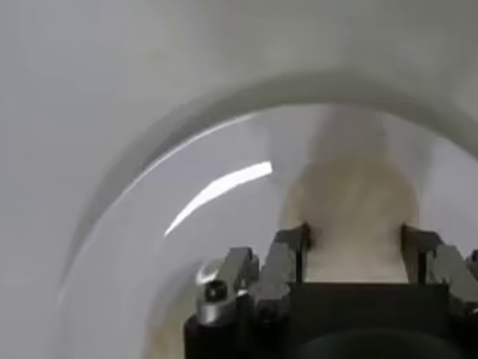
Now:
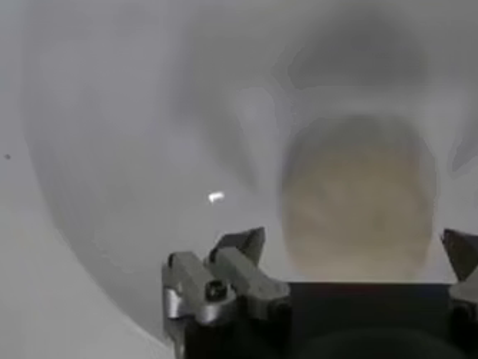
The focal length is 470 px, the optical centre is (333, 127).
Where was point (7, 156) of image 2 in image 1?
out of view
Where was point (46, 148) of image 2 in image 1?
out of view
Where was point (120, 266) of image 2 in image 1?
out of view
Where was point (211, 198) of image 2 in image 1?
out of view
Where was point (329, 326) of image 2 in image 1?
on the gripper
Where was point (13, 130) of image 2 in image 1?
out of view
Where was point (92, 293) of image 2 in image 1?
out of view
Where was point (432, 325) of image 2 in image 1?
on the gripper
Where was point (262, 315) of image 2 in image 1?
on the gripper
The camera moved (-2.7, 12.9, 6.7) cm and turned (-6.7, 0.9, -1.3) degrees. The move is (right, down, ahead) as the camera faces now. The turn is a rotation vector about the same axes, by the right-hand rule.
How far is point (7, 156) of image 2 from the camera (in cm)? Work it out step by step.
Match in image 1: out of view, so can't triangulate
Depth ≈ 24.4 cm
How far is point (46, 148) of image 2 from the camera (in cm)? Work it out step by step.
Match in image 1: out of view, so can't triangulate
Depth ≈ 23.4 cm
